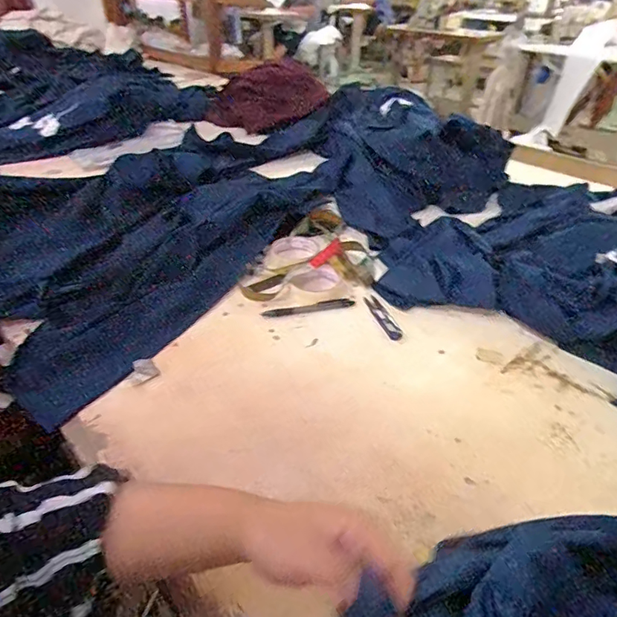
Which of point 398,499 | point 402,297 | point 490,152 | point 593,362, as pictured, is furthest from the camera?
point 490,152

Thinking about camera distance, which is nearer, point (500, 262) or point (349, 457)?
point (349, 457)

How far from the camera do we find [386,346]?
0.620 metres

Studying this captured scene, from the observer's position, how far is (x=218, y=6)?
2077 mm

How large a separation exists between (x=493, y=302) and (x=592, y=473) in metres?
0.276

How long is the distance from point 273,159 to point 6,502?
0.994 metres

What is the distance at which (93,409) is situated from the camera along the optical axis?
0.529 m

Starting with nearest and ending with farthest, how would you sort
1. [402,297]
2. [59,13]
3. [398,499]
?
[398,499], [402,297], [59,13]

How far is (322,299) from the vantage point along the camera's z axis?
692 millimetres

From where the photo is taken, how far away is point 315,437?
1.658 feet

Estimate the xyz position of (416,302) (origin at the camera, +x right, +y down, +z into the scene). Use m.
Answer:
(0.161, -0.008, 0.697)

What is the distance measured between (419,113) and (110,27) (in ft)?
5.921

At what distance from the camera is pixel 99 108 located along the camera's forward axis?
1.518 metres

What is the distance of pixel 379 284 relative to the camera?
2.389 feet

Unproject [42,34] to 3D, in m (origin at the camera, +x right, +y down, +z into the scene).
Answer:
(-1.273, -1.312, 2.238)

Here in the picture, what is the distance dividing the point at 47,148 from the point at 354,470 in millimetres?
1263

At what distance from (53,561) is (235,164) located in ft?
3.183

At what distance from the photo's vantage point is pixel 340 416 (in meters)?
0.530

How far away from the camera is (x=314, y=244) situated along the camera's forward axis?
32.45 inches

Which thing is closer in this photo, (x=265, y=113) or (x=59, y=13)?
(x=265, y=113)

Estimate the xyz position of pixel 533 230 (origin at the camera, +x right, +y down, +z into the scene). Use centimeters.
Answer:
(38.4, -13.4, 79.8)

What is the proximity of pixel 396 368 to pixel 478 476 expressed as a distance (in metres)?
0.164

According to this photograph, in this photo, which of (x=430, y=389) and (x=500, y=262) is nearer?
(x=430, y=389)
